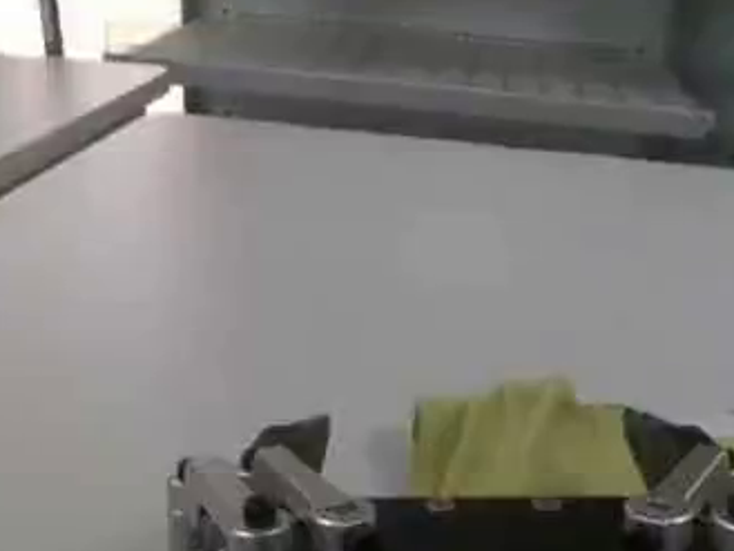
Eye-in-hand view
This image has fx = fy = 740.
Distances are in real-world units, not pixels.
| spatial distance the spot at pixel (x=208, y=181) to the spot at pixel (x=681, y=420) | 33.9 centimeters. |
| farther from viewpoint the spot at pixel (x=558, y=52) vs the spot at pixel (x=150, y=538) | The spot at pixel (x=558, y=52). |
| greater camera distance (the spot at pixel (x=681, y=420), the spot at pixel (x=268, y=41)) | The spot at pixel (x=268, y=41). |
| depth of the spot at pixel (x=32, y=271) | 38.7 centimeters. |
